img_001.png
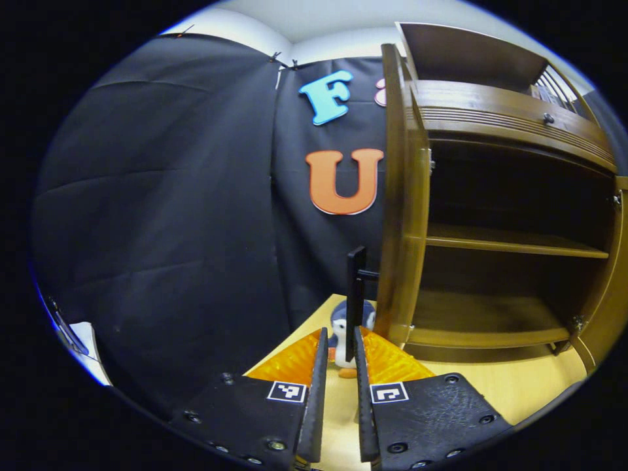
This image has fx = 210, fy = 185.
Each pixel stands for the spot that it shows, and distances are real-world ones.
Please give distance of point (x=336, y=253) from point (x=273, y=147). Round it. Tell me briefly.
57 centimeters or so.
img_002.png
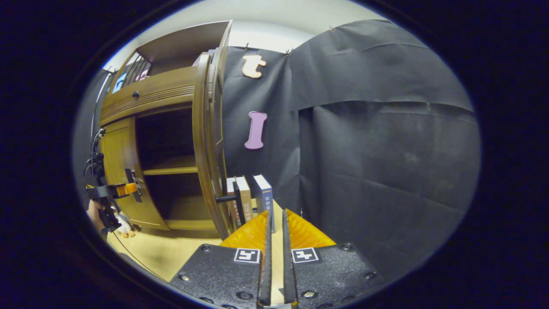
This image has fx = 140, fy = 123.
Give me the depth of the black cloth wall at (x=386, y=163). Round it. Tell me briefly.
Somewhere near 43 centimeters.
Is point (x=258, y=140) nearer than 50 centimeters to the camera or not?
no
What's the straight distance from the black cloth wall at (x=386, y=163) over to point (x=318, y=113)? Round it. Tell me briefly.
Around 49 centimeters, point to point.
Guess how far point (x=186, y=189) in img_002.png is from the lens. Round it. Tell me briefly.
Looks like 72 centimeters.
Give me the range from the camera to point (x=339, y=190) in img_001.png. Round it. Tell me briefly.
It's roughly 80 centimeters from the lens.
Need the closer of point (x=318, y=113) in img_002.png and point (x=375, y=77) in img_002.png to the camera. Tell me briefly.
That would be point (x=375, y=77) in img_002.png.
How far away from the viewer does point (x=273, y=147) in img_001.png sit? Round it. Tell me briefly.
It's 79 centimeters away.
